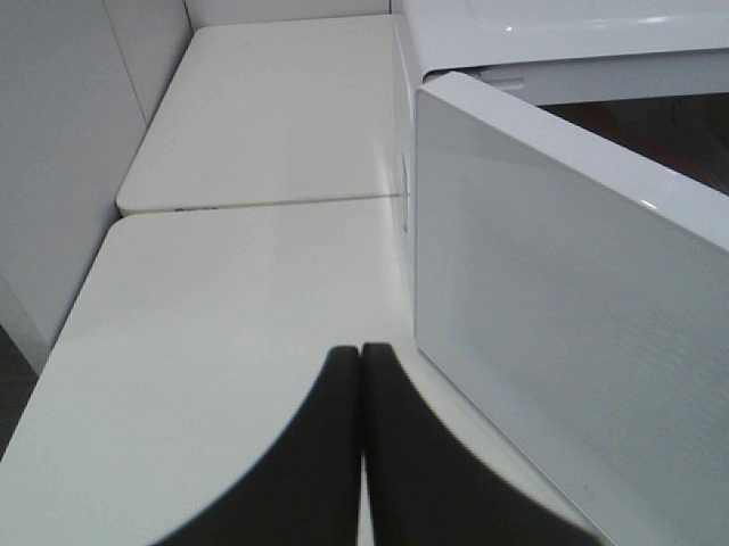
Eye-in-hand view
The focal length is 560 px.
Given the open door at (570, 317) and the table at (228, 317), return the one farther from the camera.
table
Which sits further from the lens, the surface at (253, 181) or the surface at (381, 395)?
surface at (253, 181)
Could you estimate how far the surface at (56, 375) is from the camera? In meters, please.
0.524
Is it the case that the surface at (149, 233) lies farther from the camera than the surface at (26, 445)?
Yes.
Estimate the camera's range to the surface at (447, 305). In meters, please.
0.429
